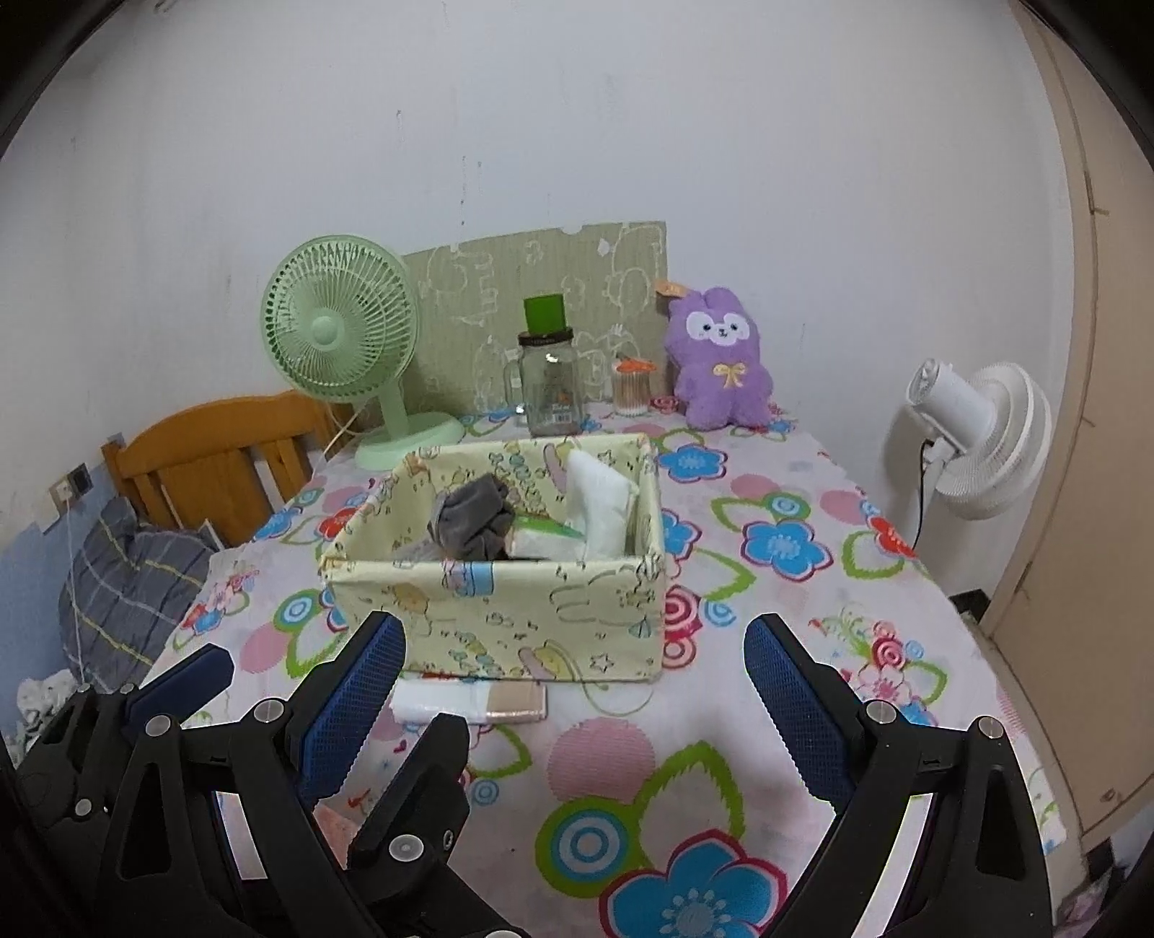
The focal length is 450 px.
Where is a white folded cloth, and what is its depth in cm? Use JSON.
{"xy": [599, 498], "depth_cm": 28.7}
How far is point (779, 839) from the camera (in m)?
0.150
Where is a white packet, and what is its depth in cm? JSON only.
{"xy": [469, 700], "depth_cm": 23.7}
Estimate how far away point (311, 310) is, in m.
0.417
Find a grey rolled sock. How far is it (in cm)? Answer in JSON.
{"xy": [469, 516], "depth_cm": 26.4}
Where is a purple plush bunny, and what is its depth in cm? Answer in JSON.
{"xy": [717, 361], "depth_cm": 54.1}
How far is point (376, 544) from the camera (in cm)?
28.1
